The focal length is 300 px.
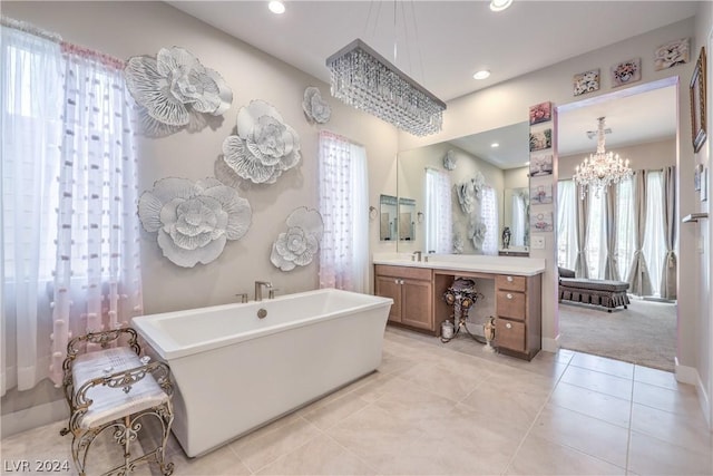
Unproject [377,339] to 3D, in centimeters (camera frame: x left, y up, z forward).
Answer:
(-18, -87, 261)

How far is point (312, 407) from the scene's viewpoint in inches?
83.5

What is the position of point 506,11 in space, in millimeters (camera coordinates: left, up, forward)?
(-1200, 1811, 2418)

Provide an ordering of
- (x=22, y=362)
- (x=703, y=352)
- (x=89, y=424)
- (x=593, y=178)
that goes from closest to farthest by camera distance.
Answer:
(x=89, y=424) < (x=22, y=362) < (x=703, y=352) < (x=593, y=178)

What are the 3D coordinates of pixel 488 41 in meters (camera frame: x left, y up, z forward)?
(-1.22, 1.81, 2.79)

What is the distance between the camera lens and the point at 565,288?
5246 mm

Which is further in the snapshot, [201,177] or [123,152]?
[201,177]

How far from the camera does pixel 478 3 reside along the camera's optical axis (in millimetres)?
2336

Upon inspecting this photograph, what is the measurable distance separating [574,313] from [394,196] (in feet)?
10.8

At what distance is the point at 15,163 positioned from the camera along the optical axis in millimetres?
1751

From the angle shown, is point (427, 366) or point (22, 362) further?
point (427, 366)

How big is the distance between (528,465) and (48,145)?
3312 mm

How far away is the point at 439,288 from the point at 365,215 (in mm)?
1274

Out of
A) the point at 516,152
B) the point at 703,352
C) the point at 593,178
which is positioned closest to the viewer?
the point at 703,352

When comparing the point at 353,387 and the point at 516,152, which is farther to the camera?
the point at 516,152

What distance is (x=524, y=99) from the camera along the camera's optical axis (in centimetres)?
334

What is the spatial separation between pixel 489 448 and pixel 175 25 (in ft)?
12.2

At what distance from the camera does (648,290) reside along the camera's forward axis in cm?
558

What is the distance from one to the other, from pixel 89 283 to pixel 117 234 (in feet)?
1.17

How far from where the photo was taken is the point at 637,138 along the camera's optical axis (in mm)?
5406

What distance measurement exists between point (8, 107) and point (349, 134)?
2864 mm

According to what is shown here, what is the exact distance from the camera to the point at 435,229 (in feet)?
13.8

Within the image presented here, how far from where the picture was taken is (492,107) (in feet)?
11.7
